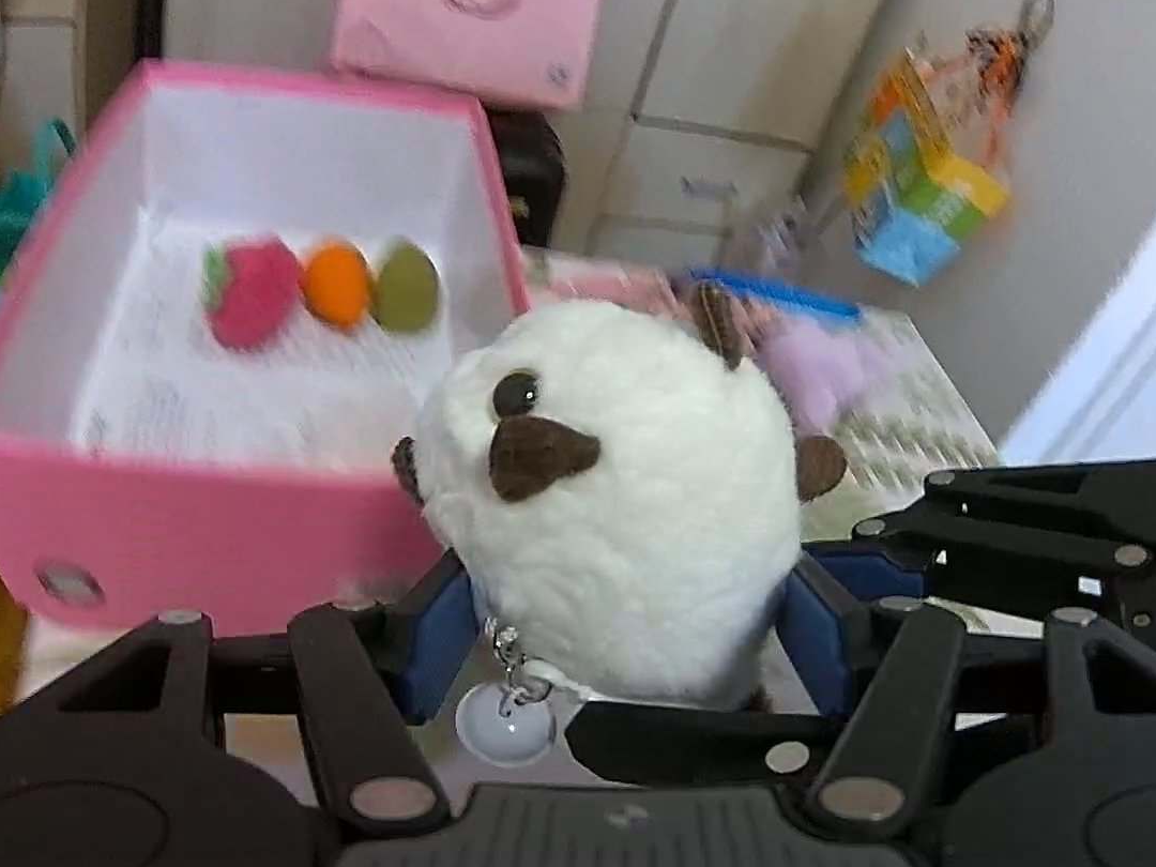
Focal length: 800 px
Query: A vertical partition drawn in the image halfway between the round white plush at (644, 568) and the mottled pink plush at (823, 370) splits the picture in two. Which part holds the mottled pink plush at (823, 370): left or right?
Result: right
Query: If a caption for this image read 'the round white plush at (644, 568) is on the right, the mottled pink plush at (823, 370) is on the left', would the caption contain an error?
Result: yes
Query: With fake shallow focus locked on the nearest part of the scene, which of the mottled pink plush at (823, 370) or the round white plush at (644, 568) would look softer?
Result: the mottled pink plush
